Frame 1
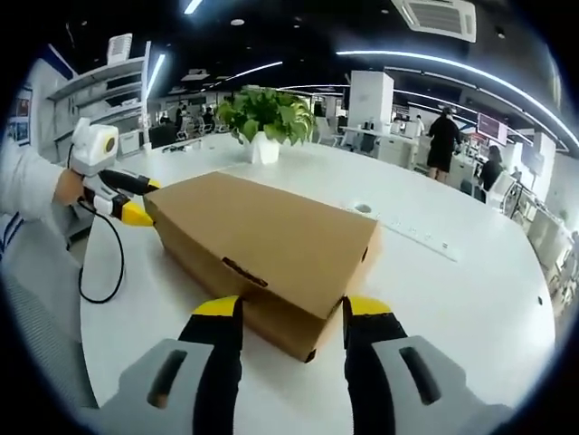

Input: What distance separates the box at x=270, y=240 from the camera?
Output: 155 millimeters
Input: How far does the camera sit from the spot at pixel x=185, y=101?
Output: 5094 millimeters
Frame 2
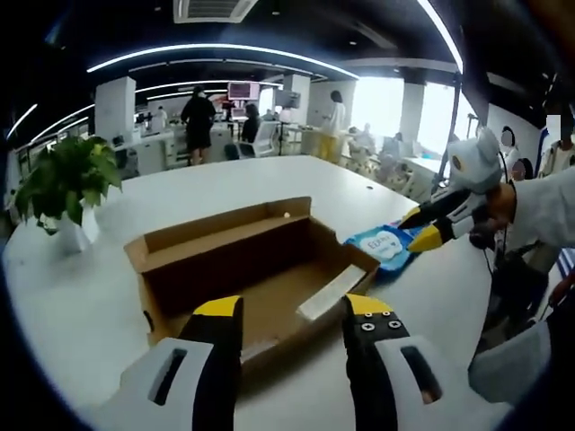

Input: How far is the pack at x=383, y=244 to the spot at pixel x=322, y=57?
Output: 5171 millimeters
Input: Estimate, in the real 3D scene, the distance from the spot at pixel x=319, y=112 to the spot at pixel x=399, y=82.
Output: 2892 millimeters
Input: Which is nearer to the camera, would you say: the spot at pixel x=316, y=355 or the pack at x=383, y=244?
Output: the spot at pixel x=316, y=355
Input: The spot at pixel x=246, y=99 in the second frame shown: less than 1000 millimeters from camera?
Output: no
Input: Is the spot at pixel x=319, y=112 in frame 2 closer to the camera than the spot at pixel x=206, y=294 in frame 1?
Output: no
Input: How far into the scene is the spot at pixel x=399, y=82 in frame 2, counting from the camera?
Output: 3416 millimeters
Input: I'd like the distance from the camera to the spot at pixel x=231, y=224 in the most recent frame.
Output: 400 millimeters
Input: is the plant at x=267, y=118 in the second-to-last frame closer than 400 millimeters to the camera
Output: no
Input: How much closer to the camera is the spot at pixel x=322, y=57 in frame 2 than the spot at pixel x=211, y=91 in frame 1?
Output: 1915 millimeters
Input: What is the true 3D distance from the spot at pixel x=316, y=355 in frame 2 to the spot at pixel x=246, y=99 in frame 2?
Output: 3440 millimeters
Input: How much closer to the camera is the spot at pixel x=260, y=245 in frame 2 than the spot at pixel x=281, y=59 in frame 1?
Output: 3619 millimeters
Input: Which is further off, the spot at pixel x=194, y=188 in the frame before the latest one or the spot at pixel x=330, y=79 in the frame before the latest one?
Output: the spot at pixel x=330, y=79 in the frame before the latest one
